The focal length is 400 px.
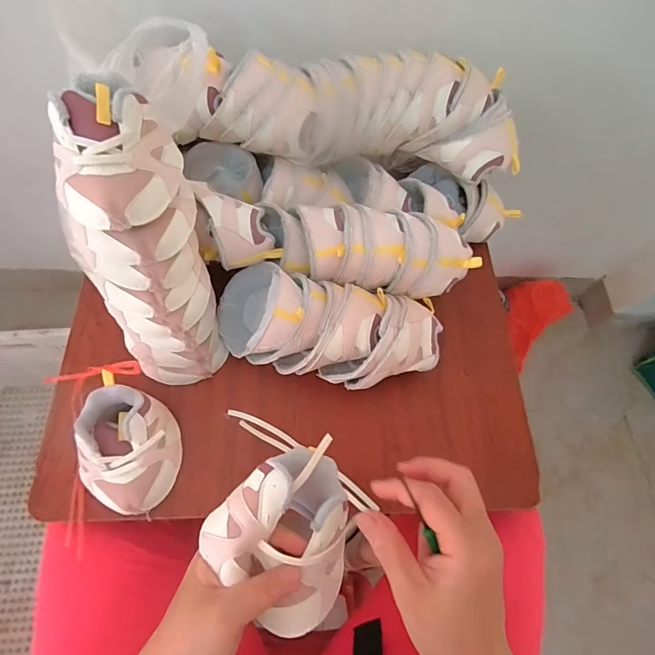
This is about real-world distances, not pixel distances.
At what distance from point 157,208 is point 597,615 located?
4.116 ft

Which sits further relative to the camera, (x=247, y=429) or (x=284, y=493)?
(x=247, y=429)

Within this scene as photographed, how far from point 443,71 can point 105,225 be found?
0.424m

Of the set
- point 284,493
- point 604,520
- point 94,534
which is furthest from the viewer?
point 604,520

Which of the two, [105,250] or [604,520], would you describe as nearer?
[105,250]

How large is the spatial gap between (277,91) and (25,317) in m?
1.053

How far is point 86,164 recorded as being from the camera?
322 millimetres

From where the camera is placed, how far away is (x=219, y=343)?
50.5 cm

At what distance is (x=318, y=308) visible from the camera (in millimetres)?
447

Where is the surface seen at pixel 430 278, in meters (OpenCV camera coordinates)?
(0.123, -0.059, 0.481)

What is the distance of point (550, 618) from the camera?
1.004 metres

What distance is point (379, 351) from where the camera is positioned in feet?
1.451

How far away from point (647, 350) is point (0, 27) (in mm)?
1891

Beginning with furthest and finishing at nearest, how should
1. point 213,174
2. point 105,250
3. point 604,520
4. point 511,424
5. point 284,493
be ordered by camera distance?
point 604,520
point 213,174
point 511,424
point 105,250
point 284,493

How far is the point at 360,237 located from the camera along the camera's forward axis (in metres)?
0.464

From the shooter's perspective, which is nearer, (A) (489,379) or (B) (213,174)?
(A) (489,379)

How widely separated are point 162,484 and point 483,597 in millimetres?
341

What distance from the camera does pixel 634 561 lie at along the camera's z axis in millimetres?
963

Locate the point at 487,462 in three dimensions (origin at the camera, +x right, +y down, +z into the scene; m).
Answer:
(0.191, 0.162, 0.479)

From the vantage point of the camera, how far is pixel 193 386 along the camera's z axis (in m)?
0.502

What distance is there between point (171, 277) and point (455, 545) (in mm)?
330

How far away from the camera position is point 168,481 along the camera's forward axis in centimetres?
44.7

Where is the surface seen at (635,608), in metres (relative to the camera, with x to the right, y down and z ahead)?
(0.708, 0.645, 0.922)
